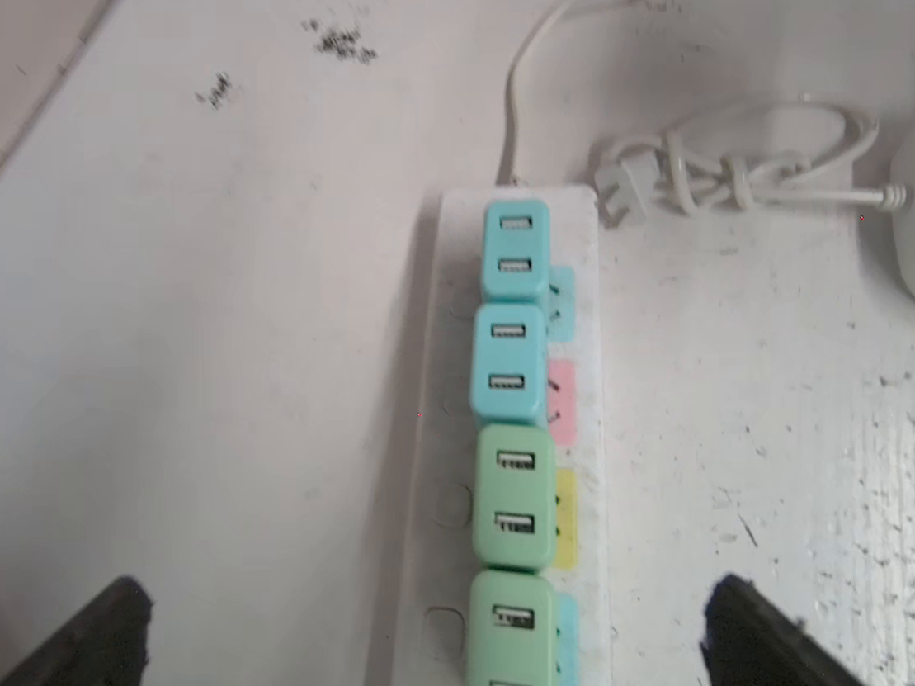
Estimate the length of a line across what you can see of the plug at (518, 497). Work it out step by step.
Actual size ≈ 2.7 cm
Endpoints: (473, 497), (557, 498)
Apparent size = √((557 - 473)² + (498 - 497)²) = 84 px
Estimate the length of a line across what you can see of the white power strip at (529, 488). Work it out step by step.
Actual size ≈ 7.7 cm
Endpoints: (410, 488), (605, 488)
Apparent size = 605 - 410 = 195 px
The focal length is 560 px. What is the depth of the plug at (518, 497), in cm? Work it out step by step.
Distance from the camera = focal length · actual size / apparent size = 560 · 2.7 / 84 = 18.0 cm
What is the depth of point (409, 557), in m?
0.22
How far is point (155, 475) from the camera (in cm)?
28.4
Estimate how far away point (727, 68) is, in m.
0.32
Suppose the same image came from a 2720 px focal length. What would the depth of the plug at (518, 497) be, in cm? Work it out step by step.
Distance from the camera = focal length · actual size / apparent size = 2720 · 2.7 / 84 = 87.4 cm
